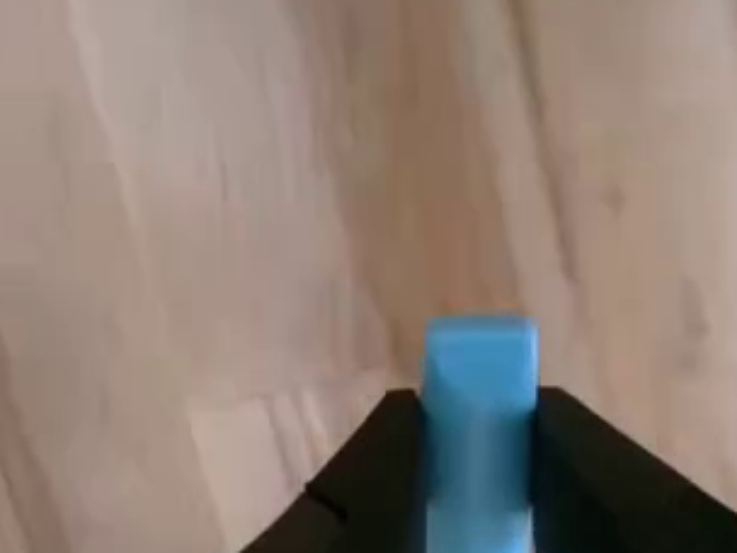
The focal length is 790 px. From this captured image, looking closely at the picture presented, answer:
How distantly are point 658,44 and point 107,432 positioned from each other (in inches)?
5.73

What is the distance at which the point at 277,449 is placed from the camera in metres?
0.176

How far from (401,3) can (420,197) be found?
4.0cm

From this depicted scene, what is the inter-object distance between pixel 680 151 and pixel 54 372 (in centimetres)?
14.4

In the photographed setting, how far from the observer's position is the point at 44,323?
0.173 m

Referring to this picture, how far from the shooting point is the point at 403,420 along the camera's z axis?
9.1 centimetres

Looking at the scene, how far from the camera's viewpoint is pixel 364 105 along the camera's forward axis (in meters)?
0.166

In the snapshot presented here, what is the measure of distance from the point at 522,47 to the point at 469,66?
1.2cm

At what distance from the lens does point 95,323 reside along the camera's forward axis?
17.3cm

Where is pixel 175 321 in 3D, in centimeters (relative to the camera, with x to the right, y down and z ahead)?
(-4.2, 1.0, 17.3)

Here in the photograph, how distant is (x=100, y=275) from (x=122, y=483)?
47 millimetres

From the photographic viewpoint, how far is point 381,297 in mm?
171

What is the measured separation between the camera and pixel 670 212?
0.168 metres

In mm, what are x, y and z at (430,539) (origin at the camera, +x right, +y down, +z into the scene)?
(8, 34, 102)

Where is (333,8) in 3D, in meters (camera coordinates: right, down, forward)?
(-0.007, -0.055, 0.164)

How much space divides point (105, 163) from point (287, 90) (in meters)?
0.041

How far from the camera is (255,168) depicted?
16.8cm

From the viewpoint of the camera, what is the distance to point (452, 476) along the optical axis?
0.327ft
